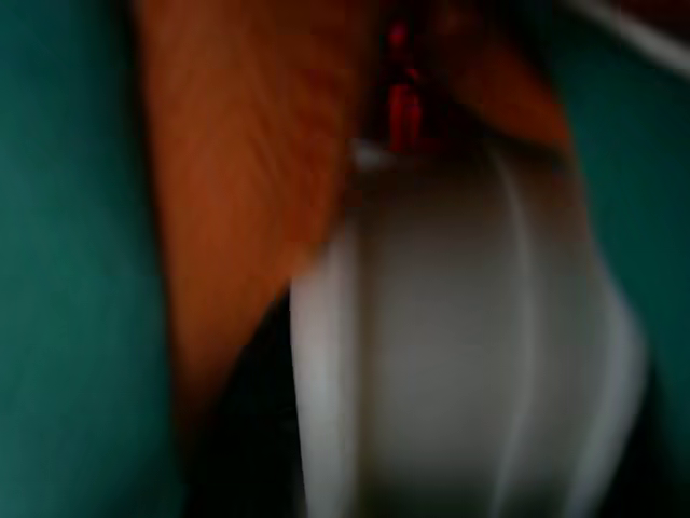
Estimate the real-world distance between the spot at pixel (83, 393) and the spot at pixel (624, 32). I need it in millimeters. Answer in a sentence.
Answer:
Between the spot at pixel (83, 393) and the spot at pixel (624, 32), the distance is 145 millimetres.
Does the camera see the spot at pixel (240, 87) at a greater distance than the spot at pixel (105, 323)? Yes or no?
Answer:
Yes.
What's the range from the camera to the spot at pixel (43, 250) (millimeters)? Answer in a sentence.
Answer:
Seen from the camera, the spot at pixel (43, 250) lies at a depth of 88 millimetres.
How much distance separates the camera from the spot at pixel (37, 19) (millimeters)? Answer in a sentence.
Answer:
The distance between the camera and the spot at pixel (37, 19) comes out to 86 millimetres.
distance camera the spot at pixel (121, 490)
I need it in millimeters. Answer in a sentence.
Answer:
The range from the camera to the spot at pixel (121, 490) is 91 millimetres.
